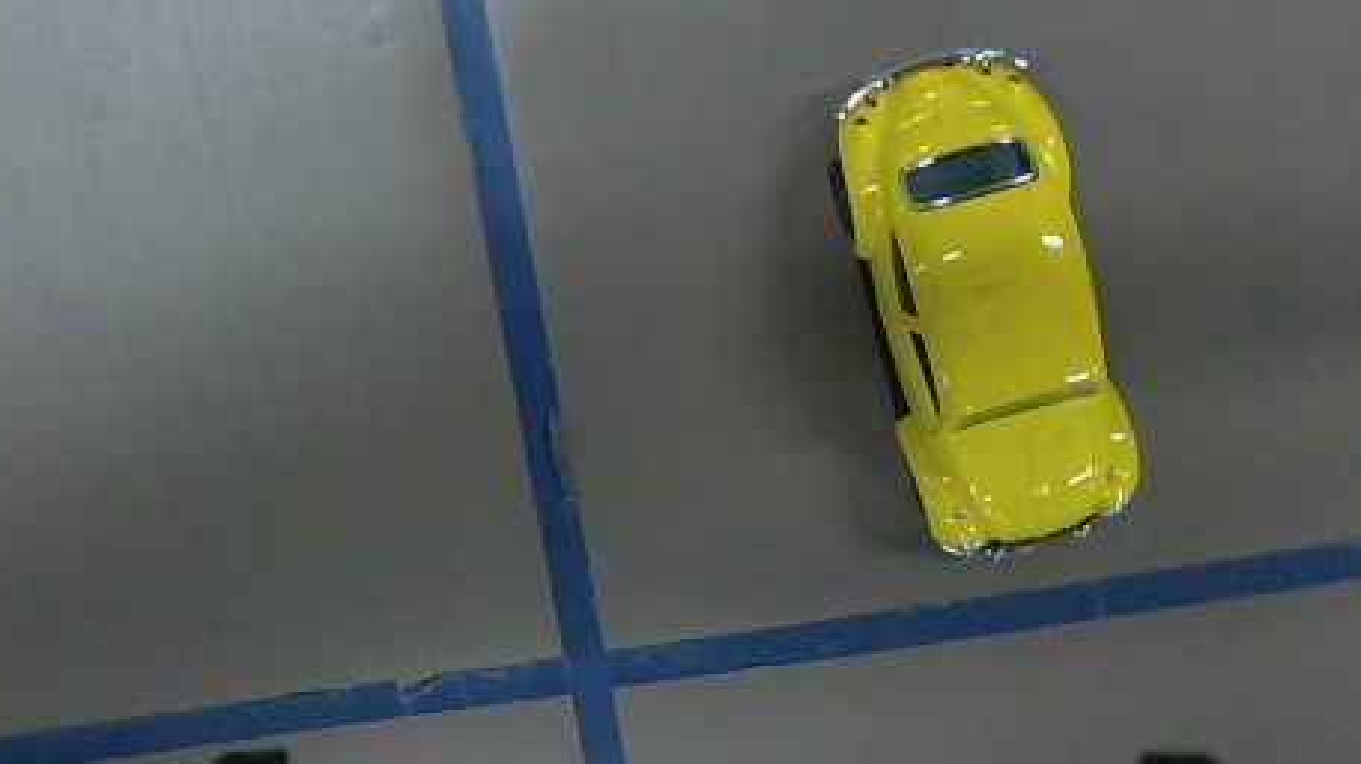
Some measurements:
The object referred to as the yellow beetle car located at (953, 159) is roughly 10.5 centimetres long.
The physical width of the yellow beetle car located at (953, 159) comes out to 4.4 centimetres.
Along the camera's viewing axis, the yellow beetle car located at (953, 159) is 27.9 centimetres out.
